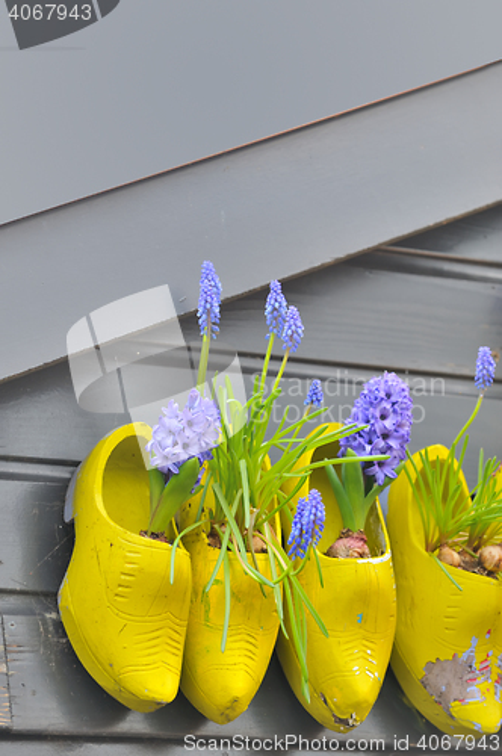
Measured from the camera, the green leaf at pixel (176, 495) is 88.7 centimetres away.
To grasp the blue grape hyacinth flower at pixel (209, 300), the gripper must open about 1.9 centimetres.
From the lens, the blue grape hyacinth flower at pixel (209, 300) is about 91.3 centimetres away.
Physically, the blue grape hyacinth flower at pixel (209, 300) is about 6.6 centimetres in length.
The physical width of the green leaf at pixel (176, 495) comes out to 2.1 centimetres.
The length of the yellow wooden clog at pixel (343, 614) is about 27.3 centimetres.
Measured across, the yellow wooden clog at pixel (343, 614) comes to 9.7 centimetres.
